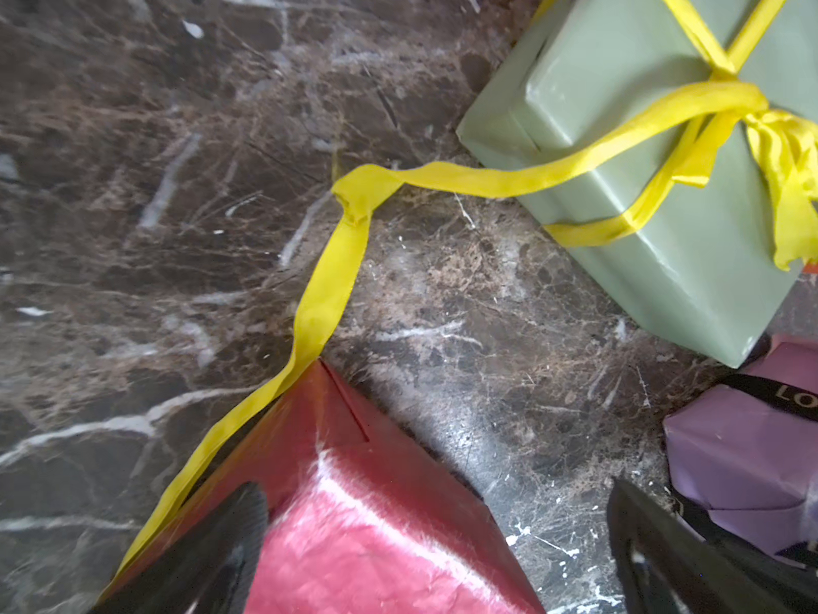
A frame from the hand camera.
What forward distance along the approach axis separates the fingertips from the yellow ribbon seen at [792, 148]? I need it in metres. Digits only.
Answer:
0.089
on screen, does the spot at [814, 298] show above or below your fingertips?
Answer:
above
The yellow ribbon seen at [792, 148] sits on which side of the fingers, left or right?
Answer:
right
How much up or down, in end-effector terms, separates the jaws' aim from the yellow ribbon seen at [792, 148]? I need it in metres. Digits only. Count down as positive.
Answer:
-0.079
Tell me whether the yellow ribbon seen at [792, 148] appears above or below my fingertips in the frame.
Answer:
above
